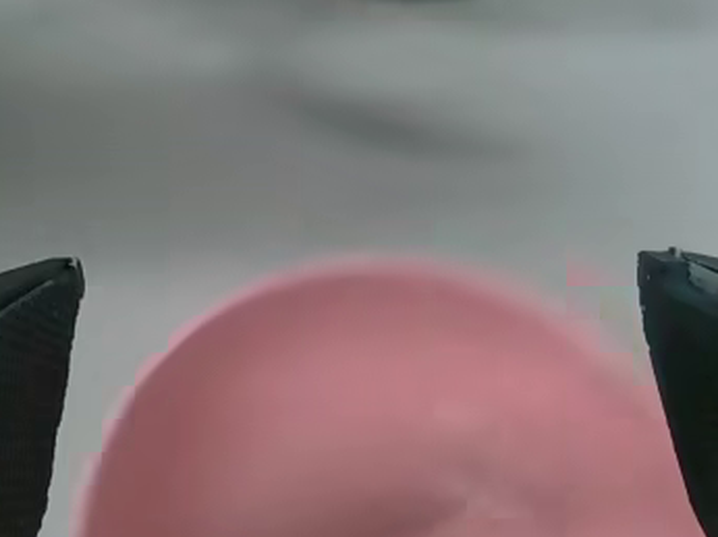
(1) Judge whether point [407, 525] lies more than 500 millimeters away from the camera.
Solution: no
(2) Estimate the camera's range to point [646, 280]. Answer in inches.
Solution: 4.1 inches
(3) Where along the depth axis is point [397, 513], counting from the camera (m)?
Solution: 0.212 meters
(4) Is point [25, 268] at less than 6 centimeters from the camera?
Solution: no
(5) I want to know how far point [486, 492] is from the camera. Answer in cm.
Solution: 21.7 centimeters
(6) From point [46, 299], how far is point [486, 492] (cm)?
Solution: 15.5 centimeters
